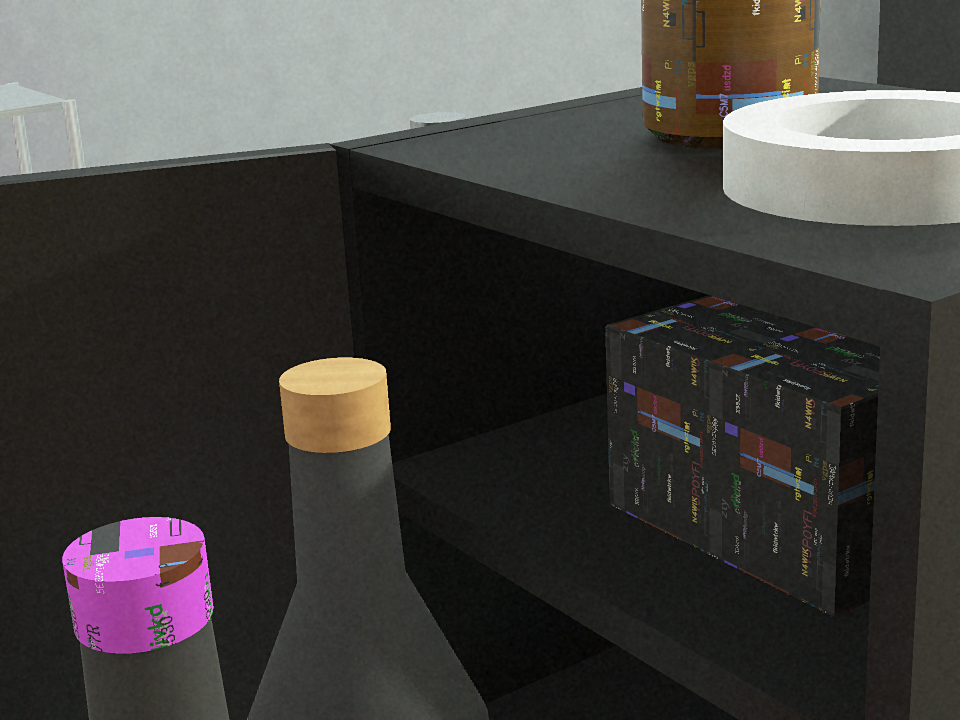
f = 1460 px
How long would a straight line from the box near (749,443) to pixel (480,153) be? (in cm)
Approx. 16.7 centimetres.
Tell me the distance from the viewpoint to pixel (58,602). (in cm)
Approx. 67.0 centimetres.
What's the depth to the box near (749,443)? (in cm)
Approx. 54.5 centimetres.
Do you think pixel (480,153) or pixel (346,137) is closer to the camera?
Pixel (480,153).
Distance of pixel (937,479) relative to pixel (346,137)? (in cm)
Approx. 272.2 centimetres.
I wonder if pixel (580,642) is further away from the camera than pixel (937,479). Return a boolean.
True
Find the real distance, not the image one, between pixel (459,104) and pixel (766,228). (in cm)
Approx. 257.0 centimetres.
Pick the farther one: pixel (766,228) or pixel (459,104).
Pixel (459,104).
